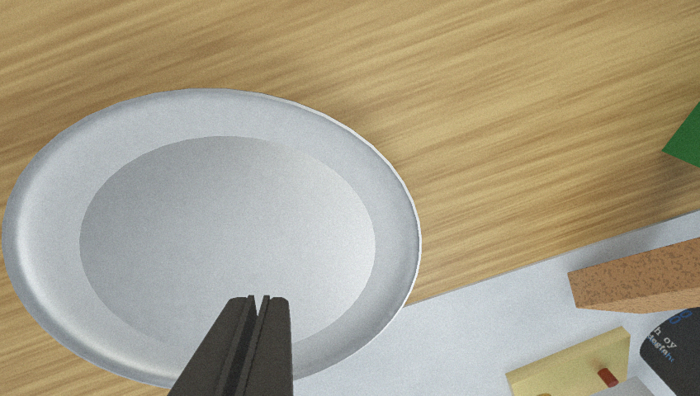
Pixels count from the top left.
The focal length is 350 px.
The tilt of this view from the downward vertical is 33 degrees.
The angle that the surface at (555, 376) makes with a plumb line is 90 degrees.
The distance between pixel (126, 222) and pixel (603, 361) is 37.9 cm.
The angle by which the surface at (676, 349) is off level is 88 degrees.
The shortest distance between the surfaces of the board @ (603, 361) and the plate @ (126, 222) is 15.7 cm.
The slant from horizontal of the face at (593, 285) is 90 degrees.
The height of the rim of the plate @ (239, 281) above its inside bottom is 1.2 cm.
